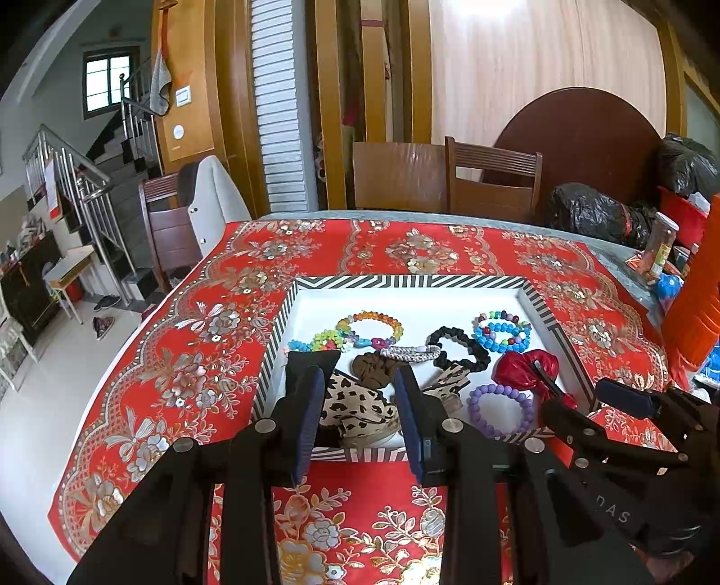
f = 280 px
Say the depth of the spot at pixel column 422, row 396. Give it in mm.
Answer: About 96 millimeters from the camera.
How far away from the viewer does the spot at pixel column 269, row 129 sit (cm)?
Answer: I'd estimate 93.7 centimeters.
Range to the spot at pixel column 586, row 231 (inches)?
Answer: The spot at pixel column 586, row 231 sits about 25.4 inches away.
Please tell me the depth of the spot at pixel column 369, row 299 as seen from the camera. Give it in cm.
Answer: 37.1 centimeters or so.
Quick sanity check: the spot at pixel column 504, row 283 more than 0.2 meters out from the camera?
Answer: Yes
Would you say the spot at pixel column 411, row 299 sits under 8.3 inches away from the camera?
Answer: No
